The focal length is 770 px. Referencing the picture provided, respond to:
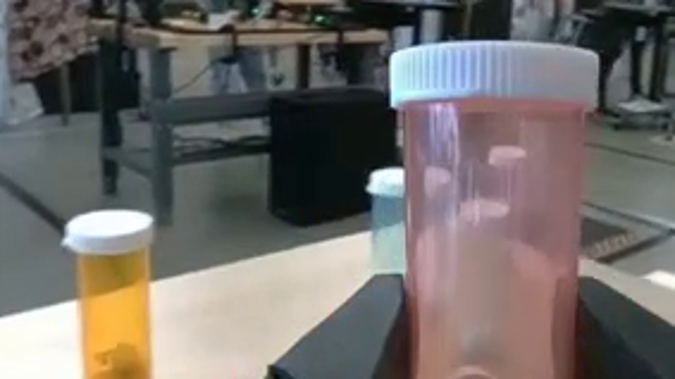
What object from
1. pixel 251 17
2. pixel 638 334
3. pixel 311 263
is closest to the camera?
pixel 638 334

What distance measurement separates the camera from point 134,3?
3.344 m

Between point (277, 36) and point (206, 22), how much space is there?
0.952 ft

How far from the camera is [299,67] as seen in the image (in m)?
3.563

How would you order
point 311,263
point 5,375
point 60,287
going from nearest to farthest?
point 5,375, point 311,263, point 60,287

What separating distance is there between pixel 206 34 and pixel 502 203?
9.942 feet

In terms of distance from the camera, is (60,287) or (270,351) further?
(60,287)

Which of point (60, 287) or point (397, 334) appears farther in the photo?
point (60, 287)

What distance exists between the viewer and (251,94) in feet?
10.808

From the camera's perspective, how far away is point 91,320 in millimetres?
268

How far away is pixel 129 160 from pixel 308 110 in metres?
0.827

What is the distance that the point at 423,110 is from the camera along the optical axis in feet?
0.302

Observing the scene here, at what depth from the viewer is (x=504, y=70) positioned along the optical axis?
0.284 feet

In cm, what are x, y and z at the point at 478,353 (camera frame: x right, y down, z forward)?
(1.7, 2.0, 9.3)

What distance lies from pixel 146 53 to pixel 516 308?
3.237 m

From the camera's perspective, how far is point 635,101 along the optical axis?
5102 mm

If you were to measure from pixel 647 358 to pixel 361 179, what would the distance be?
339.2 centimetres

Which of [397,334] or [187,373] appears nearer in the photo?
[397,334]

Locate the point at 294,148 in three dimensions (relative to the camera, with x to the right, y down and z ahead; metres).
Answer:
(-0.169, -0.171, 3.288)

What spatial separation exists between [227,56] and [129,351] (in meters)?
3.114

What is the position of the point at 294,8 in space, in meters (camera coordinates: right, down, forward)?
(-0.179, -0.800, 3.441)

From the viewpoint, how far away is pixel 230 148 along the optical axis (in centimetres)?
336.5

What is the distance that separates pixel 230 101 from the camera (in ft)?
10.656
